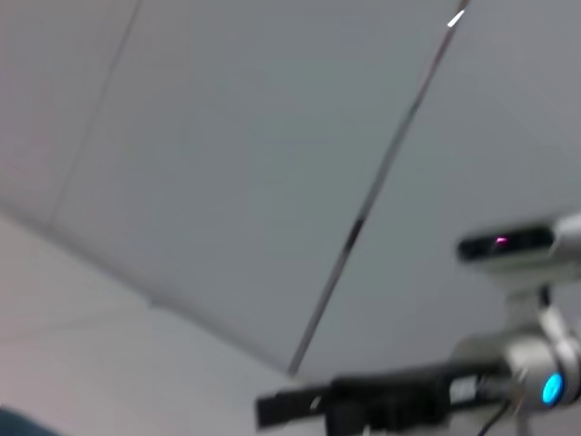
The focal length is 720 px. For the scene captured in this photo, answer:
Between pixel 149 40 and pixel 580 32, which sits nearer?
pixel 580 32

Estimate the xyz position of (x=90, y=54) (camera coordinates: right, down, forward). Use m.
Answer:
(-0.260, -0.212, 0.921)

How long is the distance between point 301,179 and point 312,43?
156 millimetres

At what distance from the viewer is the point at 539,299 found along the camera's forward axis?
516 millimetres

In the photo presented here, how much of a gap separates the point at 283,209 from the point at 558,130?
304 mm

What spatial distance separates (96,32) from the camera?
916mm

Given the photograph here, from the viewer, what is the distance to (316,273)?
2.722 ft

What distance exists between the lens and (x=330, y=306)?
826 mm

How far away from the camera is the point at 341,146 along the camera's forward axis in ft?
2.66

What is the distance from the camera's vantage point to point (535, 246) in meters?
0.50

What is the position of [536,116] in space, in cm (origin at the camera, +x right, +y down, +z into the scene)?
(24.8, -10.3, 74.1)

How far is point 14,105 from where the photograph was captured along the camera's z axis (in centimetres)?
96.4

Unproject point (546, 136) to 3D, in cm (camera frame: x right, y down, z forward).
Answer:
(25.7, -8.3, 73.9)

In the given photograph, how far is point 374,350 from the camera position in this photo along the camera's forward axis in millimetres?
813

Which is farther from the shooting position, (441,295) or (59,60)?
(59,60)

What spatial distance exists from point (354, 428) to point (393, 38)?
0.48 metres

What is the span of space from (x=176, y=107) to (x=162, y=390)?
37.1 centimetres

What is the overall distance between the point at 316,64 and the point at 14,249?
42.1cm

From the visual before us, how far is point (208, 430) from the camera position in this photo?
2.031 feet

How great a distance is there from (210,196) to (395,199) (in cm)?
22.6

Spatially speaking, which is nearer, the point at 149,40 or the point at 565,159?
the point at 565,159
